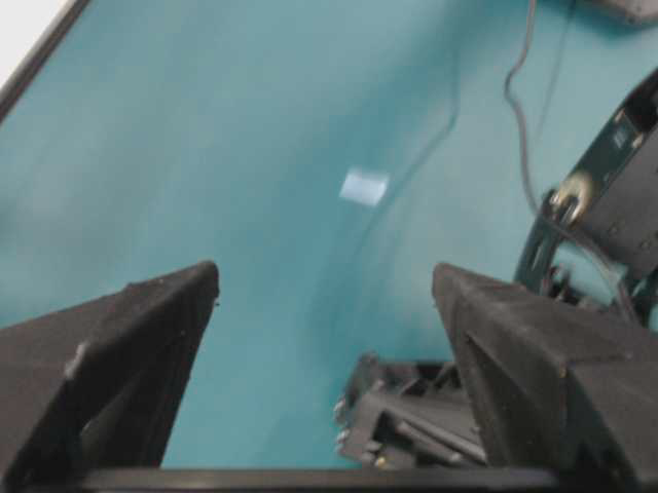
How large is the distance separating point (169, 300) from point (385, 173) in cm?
34.0

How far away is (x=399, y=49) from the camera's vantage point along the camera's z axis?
0.484 metres

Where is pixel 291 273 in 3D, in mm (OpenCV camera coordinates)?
(-20, 11, 406)

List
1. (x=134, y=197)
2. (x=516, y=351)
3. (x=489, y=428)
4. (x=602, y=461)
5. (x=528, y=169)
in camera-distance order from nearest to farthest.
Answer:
(x=602, y=461) < (x=516, y=351) < (x=489, y=428) < (x=134, y=197) < (x=528, y=169)

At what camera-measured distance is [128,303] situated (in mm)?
108

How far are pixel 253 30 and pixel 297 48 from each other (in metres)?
0.033

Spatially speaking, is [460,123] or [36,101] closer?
[36,101]

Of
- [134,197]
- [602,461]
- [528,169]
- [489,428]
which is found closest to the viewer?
[602,461]

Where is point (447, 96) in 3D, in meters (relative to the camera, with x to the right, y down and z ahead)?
(0.088, -0.114, 0.478)

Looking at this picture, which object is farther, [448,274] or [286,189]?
[286,189]

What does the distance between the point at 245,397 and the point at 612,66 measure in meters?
0.382

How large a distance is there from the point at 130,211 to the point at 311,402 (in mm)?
156

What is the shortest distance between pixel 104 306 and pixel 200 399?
0.278 metres

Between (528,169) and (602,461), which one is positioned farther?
(528,169)

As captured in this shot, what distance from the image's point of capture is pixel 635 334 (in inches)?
3.73

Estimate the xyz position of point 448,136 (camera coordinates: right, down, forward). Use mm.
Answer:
(86, -84, 465)

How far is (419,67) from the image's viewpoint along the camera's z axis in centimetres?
48.2

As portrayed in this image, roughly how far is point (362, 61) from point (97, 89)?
0.181 m

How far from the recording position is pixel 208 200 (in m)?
0.412

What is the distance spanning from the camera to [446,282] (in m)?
0.141

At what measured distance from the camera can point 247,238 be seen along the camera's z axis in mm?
408

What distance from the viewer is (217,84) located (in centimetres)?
44.2

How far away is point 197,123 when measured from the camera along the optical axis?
429mm
